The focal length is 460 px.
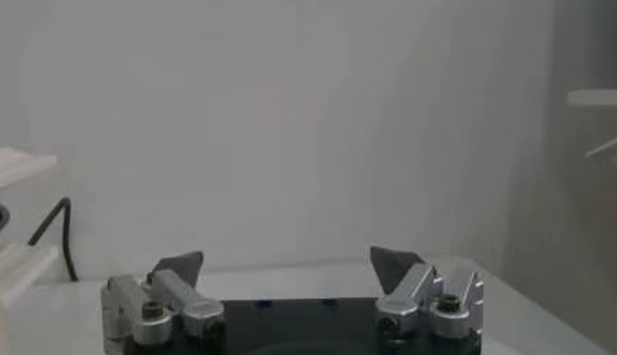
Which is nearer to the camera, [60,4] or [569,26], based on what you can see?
[60,4]

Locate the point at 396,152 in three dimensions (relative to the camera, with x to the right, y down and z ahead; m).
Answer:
(0.114, -0.033, 0.603)

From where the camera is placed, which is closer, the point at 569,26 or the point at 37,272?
the point at 37,272

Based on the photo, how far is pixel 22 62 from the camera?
494mm

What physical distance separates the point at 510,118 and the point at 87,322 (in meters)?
0.571

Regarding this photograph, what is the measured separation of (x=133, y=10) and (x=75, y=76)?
0.103 meters

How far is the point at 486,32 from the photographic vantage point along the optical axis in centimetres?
59.8

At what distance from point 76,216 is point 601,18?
28.70 inches

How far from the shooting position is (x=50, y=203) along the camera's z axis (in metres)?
0.528

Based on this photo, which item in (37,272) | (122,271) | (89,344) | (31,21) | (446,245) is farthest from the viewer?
(446,245)

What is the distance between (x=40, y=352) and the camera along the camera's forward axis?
39.6 centimetres

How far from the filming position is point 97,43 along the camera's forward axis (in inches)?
19.90

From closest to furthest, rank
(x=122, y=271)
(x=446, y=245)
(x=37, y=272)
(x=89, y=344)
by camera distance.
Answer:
(x=37, y=272), (x=89, y=344), (x=122, y=271), (x=446, y=245)

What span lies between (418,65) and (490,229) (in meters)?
0.250

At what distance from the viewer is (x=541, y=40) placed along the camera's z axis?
615 mm

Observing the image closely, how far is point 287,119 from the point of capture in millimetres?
568

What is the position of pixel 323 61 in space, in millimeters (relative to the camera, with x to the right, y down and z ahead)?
(18, -144, 562)

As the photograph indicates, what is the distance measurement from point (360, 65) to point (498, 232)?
305mm

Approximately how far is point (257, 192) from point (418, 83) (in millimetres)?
250

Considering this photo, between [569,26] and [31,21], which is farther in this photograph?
[569,26]

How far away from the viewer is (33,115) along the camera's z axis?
1.665ft

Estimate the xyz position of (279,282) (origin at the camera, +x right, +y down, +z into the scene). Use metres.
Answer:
(-0.036, 0.125, 0.548)

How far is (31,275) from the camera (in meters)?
0.232
